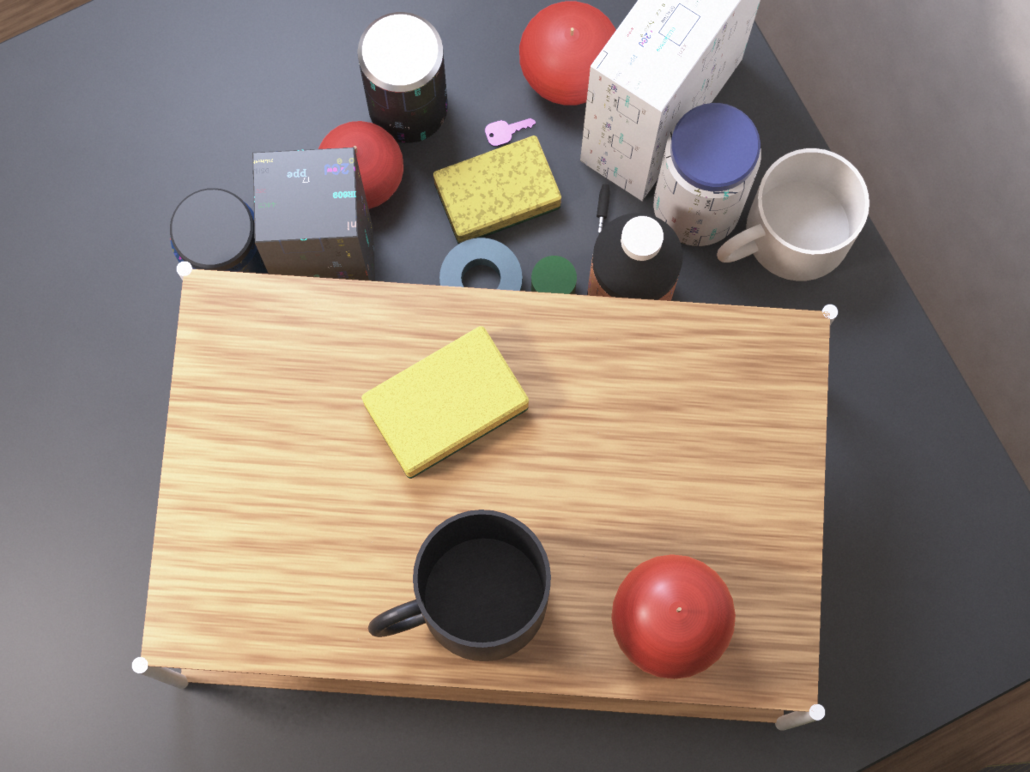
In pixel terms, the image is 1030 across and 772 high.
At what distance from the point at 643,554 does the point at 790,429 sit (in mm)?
138

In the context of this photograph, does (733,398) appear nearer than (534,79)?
Yes

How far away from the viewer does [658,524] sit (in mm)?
1323

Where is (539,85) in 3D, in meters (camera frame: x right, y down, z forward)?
(0.020, -0.243, 1.525)

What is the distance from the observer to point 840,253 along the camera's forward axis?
4.879ft

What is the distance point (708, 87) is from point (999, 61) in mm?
310

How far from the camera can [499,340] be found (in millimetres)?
1352

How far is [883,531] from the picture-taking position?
149.3cm

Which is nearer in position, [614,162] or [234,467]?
[234,467]

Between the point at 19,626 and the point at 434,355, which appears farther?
the point at 19,626

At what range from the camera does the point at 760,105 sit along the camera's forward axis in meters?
1.572

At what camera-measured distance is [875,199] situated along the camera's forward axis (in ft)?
6.948

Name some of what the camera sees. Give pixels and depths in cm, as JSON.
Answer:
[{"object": "box", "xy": [657, 81], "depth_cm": 135.9}]

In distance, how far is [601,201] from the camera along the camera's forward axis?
1.545m

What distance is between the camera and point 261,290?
1359 mm

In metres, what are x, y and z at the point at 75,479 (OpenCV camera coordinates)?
(-0.349, 0.074, 1.501)

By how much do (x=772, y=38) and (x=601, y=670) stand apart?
1.098 meters

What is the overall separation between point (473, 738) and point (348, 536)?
231mm
